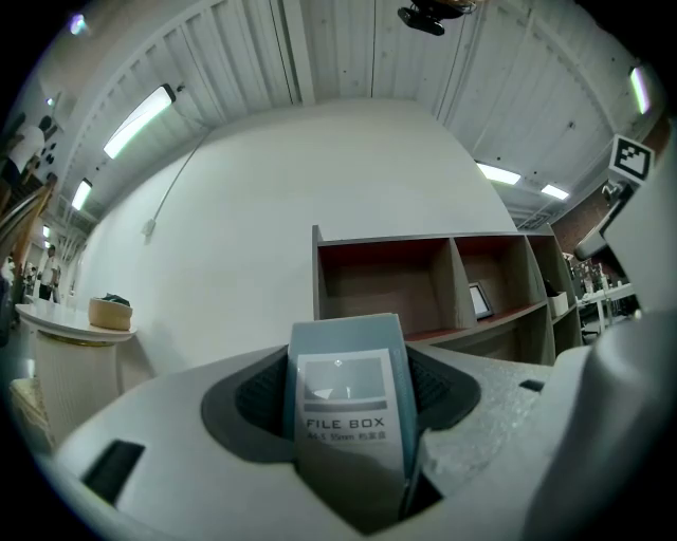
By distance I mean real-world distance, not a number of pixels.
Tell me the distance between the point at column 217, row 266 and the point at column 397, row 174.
approximately 30.8 inches
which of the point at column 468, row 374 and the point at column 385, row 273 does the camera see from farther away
the point at column 385, row 273
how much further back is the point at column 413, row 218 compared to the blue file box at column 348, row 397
approximately 17.1 inches
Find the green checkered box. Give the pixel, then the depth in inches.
I don't see the green checkered box anywhere in the frame.
